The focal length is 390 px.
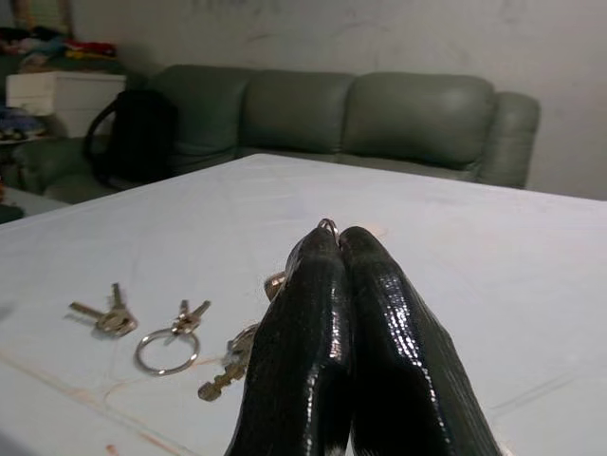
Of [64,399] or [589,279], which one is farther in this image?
[589,279]

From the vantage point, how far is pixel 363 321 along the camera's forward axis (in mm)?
64

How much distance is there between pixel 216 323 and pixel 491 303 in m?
0.249

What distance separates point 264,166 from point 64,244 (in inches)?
19.83

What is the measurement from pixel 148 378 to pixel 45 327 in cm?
10.3

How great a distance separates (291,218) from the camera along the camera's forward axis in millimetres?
532

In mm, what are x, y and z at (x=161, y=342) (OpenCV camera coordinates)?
(-103, 86, 278)

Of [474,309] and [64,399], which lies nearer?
[64,399]

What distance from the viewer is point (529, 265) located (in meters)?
0.437

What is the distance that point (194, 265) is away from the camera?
1.276 ft

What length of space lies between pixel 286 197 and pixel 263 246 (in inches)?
8.28

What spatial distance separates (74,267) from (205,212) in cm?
19.7

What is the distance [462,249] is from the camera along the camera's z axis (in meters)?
0.468

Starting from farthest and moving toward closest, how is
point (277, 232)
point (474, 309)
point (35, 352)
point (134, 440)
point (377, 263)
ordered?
point (277, 232)
point (474, 309)
point (35, 352)
point (134, 440)
point (377, 263)

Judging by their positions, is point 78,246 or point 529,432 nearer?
point 529,432

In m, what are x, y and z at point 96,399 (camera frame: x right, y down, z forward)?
(-0.124, 0.105, 0.229)

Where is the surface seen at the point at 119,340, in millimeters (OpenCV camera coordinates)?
(-134, 84, 278)

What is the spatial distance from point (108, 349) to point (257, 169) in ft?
1.998

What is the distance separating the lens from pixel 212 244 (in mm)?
439

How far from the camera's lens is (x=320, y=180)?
0.807m

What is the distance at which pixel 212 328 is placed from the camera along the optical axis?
297 mm

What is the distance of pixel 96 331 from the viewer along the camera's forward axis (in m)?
0.286

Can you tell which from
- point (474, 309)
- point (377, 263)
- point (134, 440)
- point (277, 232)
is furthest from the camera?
point (277, 232)
